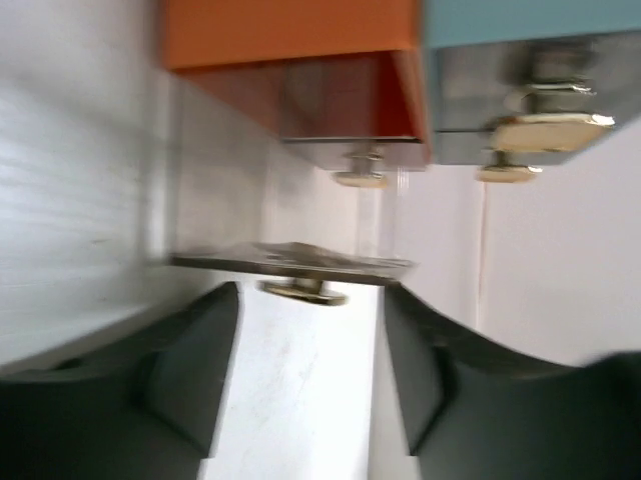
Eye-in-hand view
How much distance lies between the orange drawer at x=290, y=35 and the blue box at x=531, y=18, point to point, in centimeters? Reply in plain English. The segment joining the orange drawer at x=290, y=35 and the blue box at x=531, y=18 has a length of 5.6 centimeters.
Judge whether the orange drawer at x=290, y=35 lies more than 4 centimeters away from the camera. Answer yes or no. Yes.
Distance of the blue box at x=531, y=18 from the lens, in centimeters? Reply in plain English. Along the camera's viewing axis, the blue box at x=531, y=18 is 8.4 centimeters out.
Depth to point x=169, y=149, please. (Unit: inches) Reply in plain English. Looking through the camera, point x=169, y=149 is about 4.8 inches away.
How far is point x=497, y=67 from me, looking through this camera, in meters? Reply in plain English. Point x=497, y=67 is at a depth of 0.102 meters.
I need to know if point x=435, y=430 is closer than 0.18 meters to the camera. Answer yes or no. Yes.
